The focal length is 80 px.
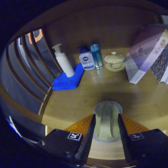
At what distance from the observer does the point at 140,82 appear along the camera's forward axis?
0.670 feet

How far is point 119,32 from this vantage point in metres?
0.198

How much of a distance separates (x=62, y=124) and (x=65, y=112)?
4.9 cm

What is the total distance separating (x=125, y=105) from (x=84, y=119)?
127 mm

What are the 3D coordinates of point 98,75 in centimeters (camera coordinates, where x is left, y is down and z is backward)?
(-6.0, -4.2, -30.8)

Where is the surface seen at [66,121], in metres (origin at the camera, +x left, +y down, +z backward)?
(0.066, 0.129, -0.206)

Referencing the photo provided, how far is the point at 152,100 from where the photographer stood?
0.469ft

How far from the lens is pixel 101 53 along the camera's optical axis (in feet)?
1.002

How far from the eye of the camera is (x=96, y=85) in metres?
0.270

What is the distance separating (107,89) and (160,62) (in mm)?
220

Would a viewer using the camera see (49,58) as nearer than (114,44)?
No

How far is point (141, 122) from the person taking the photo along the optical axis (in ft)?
0.391

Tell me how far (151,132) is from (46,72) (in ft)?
1.293

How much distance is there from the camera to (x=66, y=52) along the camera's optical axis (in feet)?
1.101

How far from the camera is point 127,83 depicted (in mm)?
224

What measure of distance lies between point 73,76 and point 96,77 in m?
0.106

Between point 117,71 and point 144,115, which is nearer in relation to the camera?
point 144,115

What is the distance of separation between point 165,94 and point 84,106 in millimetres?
270

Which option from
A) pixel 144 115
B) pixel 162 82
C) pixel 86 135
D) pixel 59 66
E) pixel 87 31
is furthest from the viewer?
pixel 59 66

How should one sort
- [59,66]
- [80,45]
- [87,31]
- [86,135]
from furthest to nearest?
1. [59,66]
2. [80,45]
3. [87,31]
4. [86,135]

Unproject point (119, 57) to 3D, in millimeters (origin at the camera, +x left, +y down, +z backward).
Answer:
(-128, -119, -247)

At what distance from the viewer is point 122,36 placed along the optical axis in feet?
0.678

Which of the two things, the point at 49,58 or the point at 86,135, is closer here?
the point at 86,135
